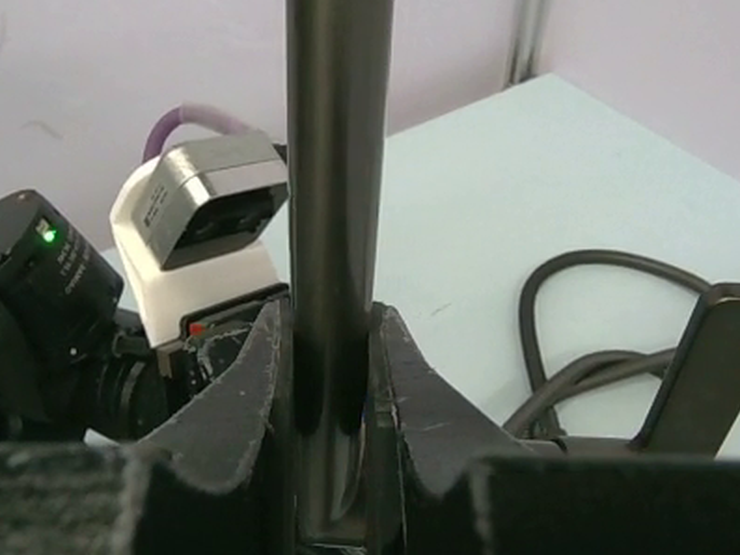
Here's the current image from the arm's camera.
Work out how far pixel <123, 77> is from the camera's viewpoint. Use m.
0.671 meters
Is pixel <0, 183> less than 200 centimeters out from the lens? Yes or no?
yes
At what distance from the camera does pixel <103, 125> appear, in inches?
27.1 inches
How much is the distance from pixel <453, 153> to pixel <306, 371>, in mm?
725 millimeters
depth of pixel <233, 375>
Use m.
0.106 meters
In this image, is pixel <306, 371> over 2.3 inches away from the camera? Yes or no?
yes
